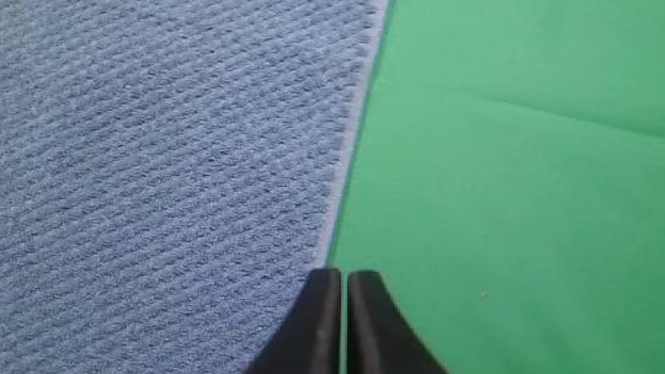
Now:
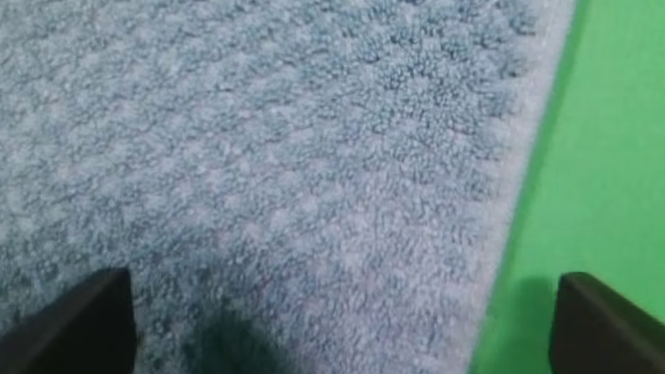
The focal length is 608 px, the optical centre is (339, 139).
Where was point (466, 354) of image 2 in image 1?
[365, 85]
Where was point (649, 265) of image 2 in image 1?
[432, 49]
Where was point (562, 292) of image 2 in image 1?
on the gripper
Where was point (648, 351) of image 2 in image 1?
on the gripper
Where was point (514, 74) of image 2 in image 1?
out of view
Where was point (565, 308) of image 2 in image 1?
on the gripper
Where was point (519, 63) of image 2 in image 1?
out of view
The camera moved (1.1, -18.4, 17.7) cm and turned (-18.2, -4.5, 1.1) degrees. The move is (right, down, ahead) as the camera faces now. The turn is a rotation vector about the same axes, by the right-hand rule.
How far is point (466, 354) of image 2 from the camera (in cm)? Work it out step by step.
Match in image 1: (365, 85)
Lens distortion: small
Corrected for the turn = (365, 85) rotated by (18.2, 4.5, -1.1) degrees = (415, -125)
Disparity in y = -125 - 354 = -479 px
Pixels from centre = -125 - 139 = -264 px
Depth = (focal length × move down - pixels from centre × move ahead) / disparity = (608 × (-18.4) - (-264) × 17.7) / (-479) = (-11187.2 - (-4672.8)) / (-479) = -6514.4 / (-479) = 13.6 cm
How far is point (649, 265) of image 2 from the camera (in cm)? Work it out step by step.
Match in image 1: (432, 49)
Lens distortion: small
Corrected for the turn = (432, 49) rotated by (18.2, 4.5, -1.1) degrees = (491, -172)
Disparity in y = -172 - 265 = -437 px
Pixels from centre = -172 - 139 = -311 px
Depth = (focal length × move down - pixels from centre × move ahead) / disparity = (608 × (-18.4) - (-311) × 17.7) / (-437) = (-11187.2 - (-5504.7)) / (-437) = -5682.5 / (-437) = 13.0 cm
